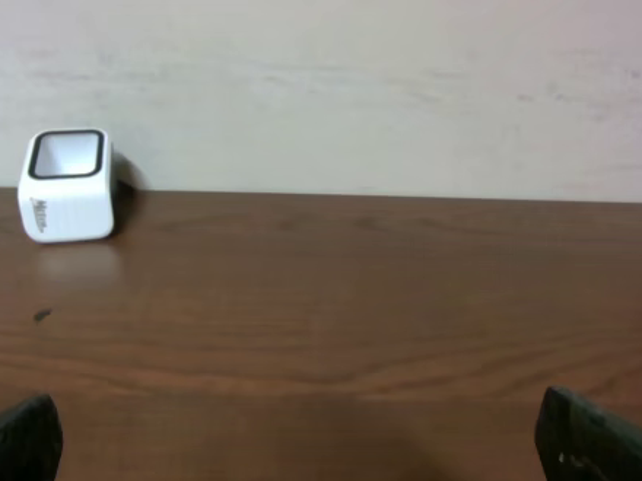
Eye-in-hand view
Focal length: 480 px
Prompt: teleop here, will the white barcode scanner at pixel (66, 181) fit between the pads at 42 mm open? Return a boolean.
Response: False

